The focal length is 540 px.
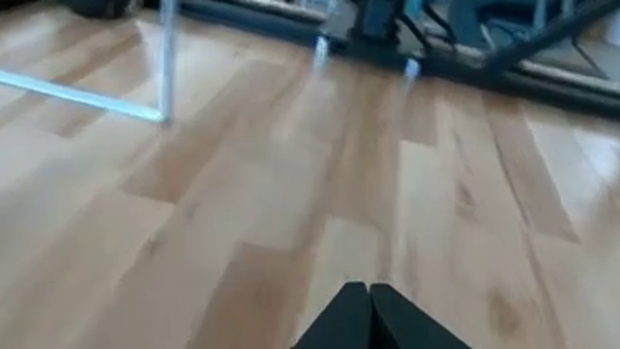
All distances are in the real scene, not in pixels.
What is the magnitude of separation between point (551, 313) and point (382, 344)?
0.260m

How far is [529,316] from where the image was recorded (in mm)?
296

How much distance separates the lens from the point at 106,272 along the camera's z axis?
271 millimetres

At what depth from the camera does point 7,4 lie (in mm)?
579

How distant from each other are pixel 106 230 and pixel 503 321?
0.226m

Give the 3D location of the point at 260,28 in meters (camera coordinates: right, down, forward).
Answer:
(-0.060, -0.177, 0.675)

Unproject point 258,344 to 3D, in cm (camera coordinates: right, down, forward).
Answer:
(-2.4, 8.0, 24.5)

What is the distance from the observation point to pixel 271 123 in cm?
46.3

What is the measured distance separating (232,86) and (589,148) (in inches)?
14.49

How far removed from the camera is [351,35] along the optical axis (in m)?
0.659

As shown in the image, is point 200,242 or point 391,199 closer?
point 200,242

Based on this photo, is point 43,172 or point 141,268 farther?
point 43,172

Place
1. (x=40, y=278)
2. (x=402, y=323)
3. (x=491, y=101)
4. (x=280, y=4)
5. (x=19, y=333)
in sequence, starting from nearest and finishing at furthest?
(x=402, y=323), (x=19, y=333), (x=40, y=278), (x=491, y=101), (x=280, y=4)

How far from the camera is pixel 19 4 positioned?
23.41 inches

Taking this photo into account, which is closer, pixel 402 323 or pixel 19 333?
pixel 402 323

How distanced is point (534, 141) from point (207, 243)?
37.7cm

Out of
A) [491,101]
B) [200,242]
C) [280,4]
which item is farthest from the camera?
[280,4]

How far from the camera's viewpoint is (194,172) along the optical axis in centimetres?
36.9

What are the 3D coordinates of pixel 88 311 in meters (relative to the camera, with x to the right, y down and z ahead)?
(-0.102, 0.064, 0.246)

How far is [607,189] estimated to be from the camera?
470 millimetres

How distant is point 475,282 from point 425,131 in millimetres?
221

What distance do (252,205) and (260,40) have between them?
0.357m

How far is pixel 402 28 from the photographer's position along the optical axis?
683 mm
